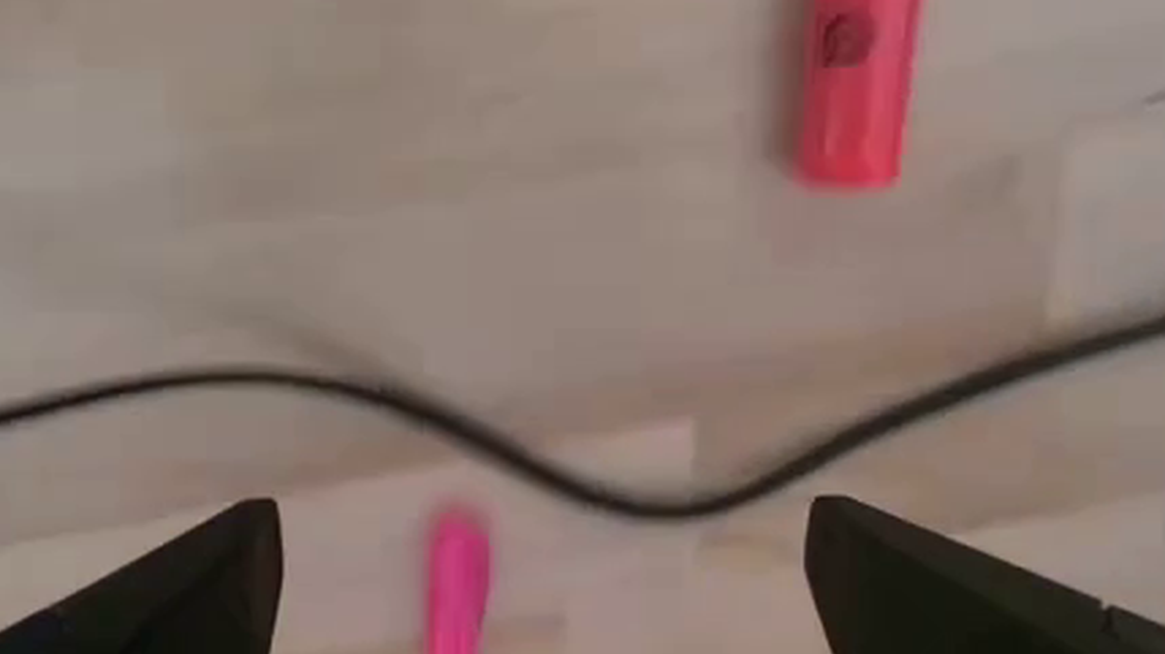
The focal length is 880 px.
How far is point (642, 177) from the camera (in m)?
0.172
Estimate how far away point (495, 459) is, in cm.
19.6
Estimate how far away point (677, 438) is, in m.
0.198
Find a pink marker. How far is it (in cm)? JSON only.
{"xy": [457, 533], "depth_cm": 20.0}
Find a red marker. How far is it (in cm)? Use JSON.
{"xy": [856, 80], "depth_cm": 15.1}
